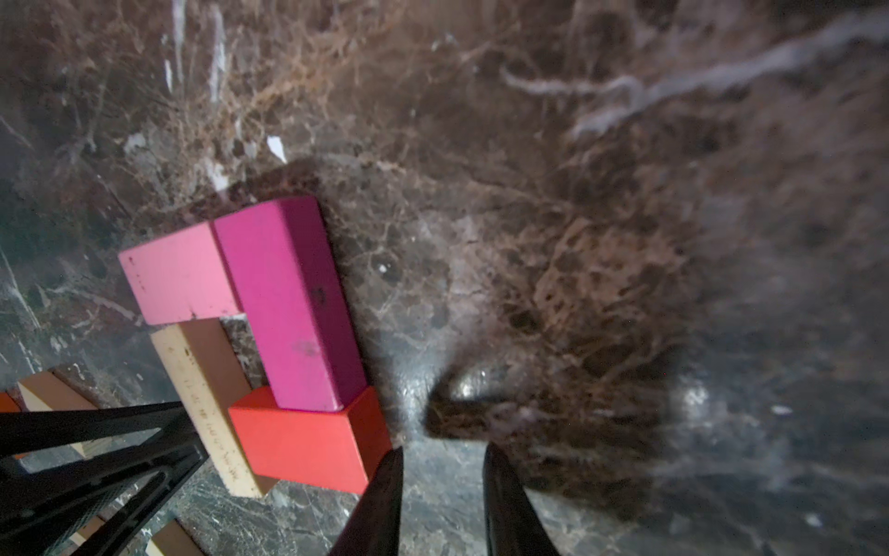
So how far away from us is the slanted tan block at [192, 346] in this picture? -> It's 120 mm away.
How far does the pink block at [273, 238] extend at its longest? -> It measures roughly 59 mm.
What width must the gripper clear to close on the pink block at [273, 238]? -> Close to 31 mm.
